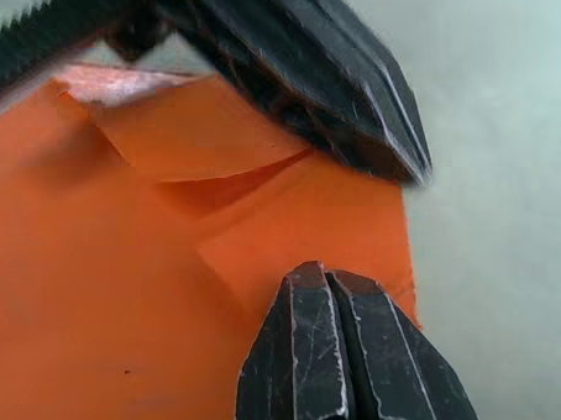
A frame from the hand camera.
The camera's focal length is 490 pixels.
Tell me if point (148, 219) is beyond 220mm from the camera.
No.
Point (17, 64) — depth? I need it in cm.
9.8cm.
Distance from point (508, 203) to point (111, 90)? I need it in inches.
4.2in.
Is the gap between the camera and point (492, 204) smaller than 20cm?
Yes.
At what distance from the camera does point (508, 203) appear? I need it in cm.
11.7cm.
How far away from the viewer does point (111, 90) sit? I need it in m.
0.132m.
